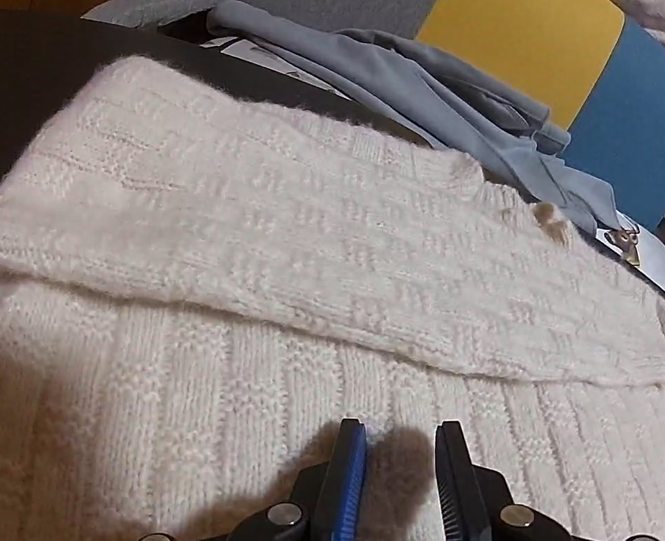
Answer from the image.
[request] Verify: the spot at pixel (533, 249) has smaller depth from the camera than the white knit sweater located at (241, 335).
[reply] no
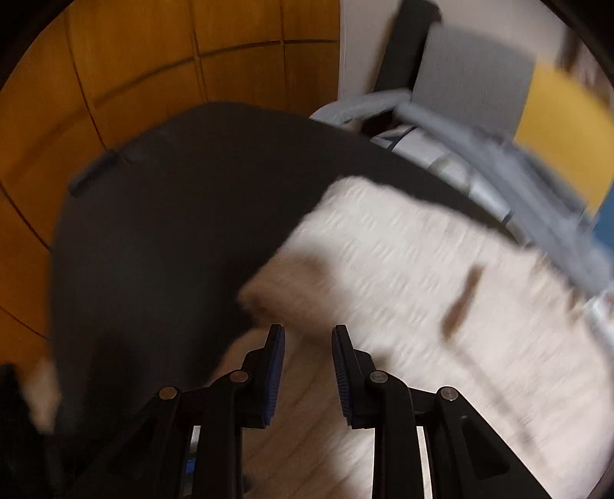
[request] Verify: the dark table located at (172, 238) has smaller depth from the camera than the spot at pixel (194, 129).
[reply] yes
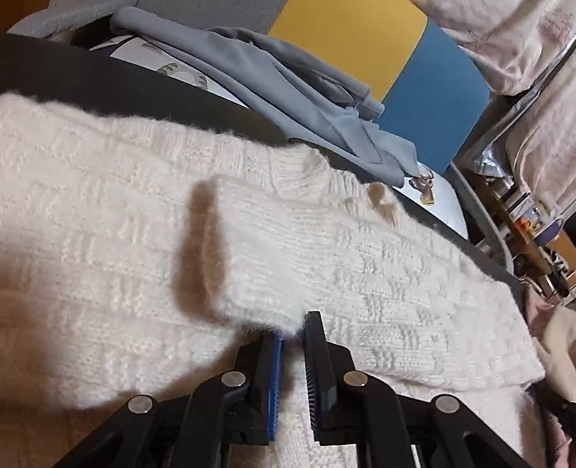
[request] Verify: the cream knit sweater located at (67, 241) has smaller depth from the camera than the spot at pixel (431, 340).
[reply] yes
